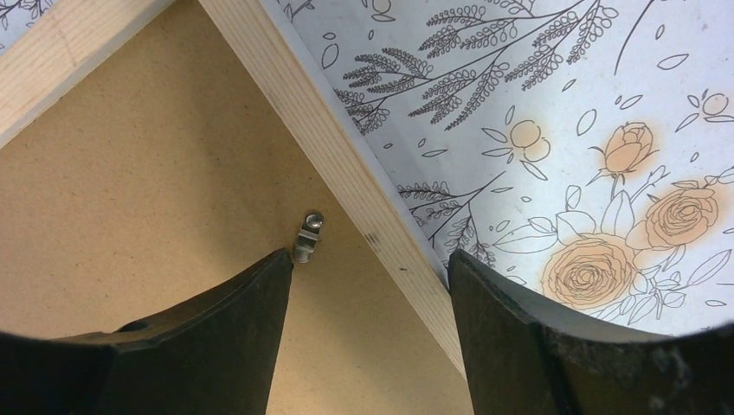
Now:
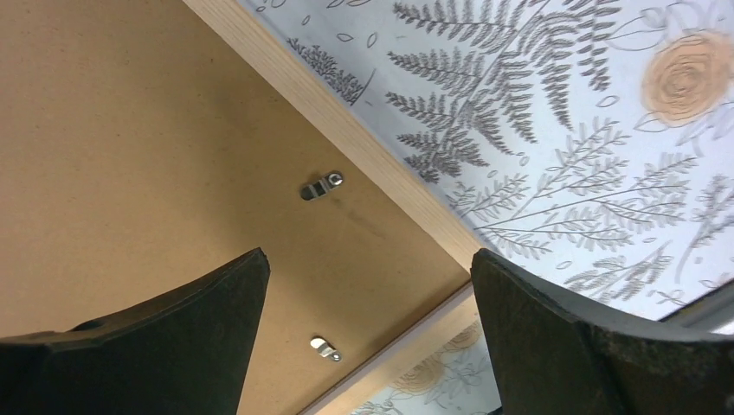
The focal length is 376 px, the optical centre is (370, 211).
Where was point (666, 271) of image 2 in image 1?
out of view
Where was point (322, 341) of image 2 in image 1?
out of view
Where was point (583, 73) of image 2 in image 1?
out of view
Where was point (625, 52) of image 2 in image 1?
out of view
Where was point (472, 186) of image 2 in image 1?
out of view
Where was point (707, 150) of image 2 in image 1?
out of view
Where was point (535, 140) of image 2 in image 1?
out of view
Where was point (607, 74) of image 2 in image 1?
out of view
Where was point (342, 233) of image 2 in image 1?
out of view
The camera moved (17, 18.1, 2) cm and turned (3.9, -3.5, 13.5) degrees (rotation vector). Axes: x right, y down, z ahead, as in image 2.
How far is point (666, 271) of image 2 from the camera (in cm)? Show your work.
Same point in image 1: out of view, so can't triangulate
Depth by eye ≈ 21.3 cm
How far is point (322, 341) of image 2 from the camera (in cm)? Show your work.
Same point in image 1: out of view, so can't triangulate
Depth by eye ≈ 21.9 cm
